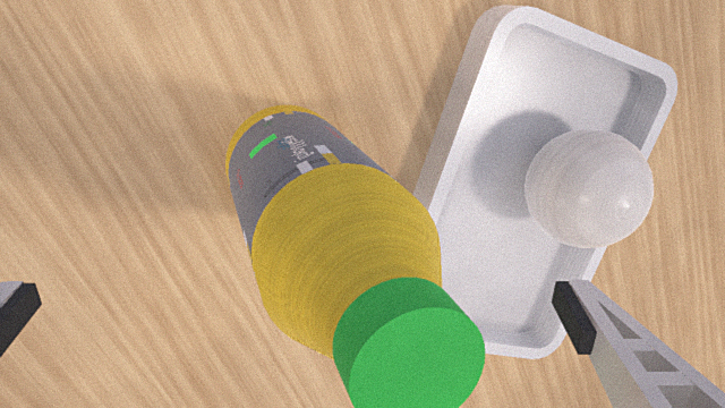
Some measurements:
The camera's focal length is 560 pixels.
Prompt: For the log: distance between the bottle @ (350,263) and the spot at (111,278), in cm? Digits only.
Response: 15.9

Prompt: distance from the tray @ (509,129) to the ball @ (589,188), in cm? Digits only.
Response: 5.3

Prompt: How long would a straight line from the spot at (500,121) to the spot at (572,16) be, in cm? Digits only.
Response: 6.0

